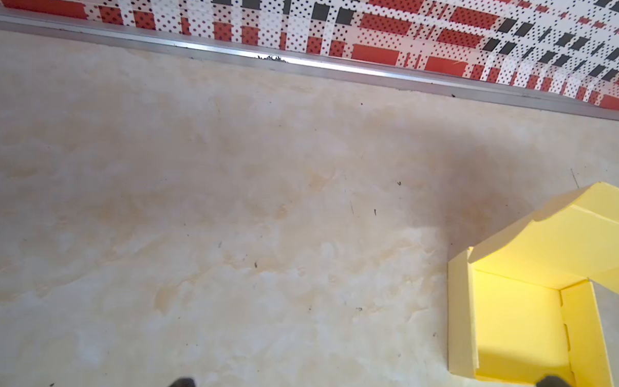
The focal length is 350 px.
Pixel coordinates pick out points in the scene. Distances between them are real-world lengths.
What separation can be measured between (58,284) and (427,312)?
301mm

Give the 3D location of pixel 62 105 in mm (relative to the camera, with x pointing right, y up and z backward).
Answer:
(-211, 71, -349)

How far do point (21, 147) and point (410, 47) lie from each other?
1.413 feet

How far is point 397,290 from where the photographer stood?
328 mm

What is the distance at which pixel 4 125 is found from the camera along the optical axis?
33.3cm

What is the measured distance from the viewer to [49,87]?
0.354 m

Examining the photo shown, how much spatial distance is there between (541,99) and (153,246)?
569 mm

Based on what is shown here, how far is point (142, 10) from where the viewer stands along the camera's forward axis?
1.359 feet

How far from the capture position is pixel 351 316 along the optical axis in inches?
12.22

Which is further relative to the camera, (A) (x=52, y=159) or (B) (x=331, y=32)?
(B) (x=331, y=32)

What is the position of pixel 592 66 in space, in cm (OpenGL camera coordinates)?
(46.6, 19.7, -50.6)

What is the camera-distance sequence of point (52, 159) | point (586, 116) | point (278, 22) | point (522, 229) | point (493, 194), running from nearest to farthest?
point (522, 229), point (52, 159), point (493, 194), point (278, 22), point (586, 116)

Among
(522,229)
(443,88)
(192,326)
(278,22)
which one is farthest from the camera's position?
(443,88)

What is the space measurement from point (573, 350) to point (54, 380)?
45.3 cm

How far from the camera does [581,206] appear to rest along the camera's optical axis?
20.3cm

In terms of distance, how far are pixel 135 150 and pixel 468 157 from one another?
1.191 ft

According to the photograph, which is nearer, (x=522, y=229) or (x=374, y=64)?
(x=522, y=229)

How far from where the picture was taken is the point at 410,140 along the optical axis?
410mm

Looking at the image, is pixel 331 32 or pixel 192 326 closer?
pixel 192 326

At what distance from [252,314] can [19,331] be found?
15.1 centimetres

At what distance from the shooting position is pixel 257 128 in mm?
377

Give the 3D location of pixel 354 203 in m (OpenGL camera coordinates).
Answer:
(0.050, -0.010, -0.360)

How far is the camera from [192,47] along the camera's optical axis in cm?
42.3
